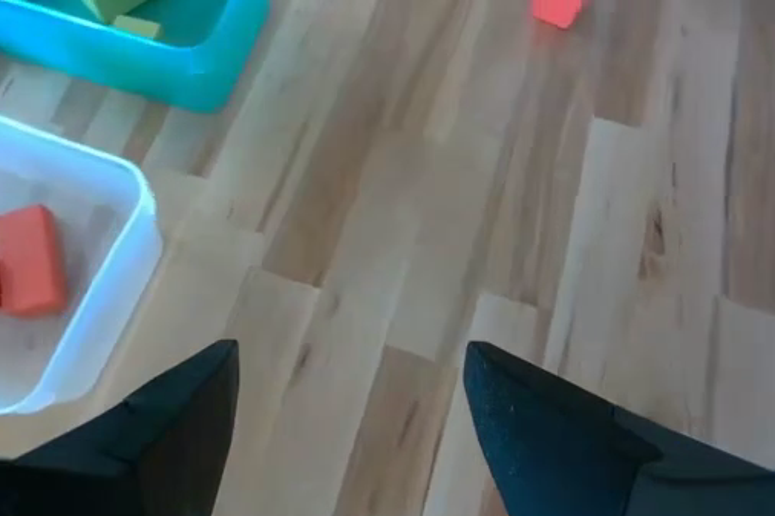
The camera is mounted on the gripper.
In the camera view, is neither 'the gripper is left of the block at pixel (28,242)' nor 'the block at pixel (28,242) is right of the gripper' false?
no
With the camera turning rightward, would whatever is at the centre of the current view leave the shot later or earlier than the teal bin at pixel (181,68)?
later
